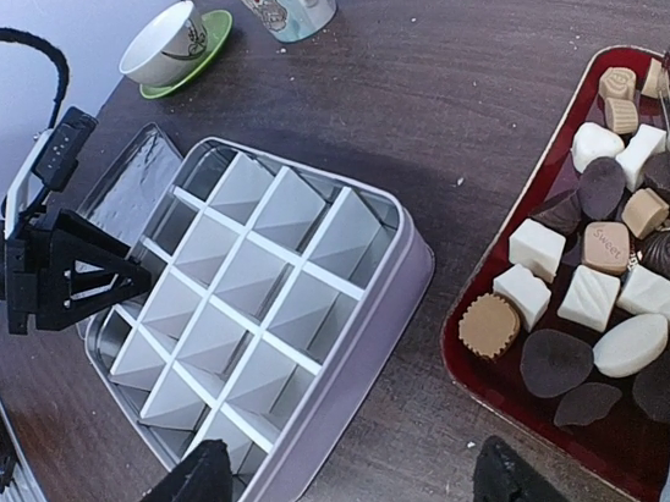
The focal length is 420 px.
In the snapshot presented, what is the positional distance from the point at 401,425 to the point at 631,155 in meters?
0.19

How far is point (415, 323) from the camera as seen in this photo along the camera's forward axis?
222 millimetres

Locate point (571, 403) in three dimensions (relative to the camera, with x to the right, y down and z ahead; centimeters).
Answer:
(10.5, 6.9, 15.6)

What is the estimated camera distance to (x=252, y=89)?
37.9cm

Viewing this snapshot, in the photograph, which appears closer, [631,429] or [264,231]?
[631,429]

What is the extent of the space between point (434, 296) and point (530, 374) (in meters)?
0.07

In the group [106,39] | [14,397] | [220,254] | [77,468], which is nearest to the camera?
[220,254]

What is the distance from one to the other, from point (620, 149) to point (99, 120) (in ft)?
2.15

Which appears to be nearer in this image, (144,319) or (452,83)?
(144,319)

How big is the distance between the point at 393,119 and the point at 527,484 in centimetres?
26.1

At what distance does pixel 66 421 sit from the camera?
1.065ft

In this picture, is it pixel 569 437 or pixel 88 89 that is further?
pixel 88 89

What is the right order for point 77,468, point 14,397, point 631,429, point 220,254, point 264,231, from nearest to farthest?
point 631,429 → point 264,231 → point 220,254 → point 77,468 → point 14,397

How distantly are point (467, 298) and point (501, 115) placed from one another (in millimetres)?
131

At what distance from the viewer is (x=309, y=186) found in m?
0.25

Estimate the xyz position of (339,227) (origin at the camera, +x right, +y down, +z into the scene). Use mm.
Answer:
(2, -12, 215)

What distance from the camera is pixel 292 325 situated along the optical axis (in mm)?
213

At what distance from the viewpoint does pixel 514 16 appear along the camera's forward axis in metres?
0.28

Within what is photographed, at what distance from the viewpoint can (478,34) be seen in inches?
11.17

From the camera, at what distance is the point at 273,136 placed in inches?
13.24

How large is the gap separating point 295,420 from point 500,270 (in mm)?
125

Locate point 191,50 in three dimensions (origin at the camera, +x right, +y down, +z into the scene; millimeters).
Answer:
(-161, -222, 406)

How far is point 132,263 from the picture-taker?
0.27 meters
